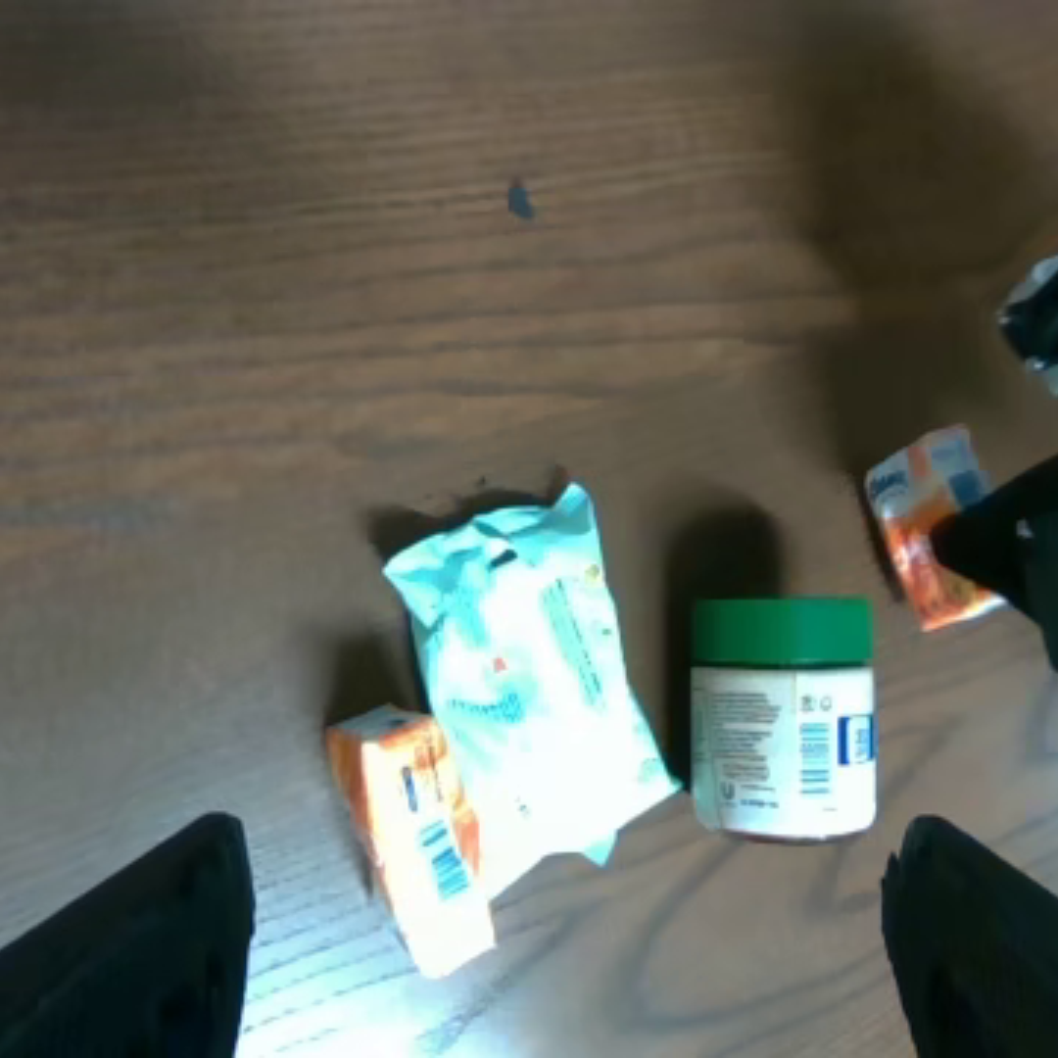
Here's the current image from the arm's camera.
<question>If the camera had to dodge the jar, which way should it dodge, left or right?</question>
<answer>left</answer>
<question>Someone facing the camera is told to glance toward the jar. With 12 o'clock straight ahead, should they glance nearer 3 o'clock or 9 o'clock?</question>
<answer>9 o'clock</answer>
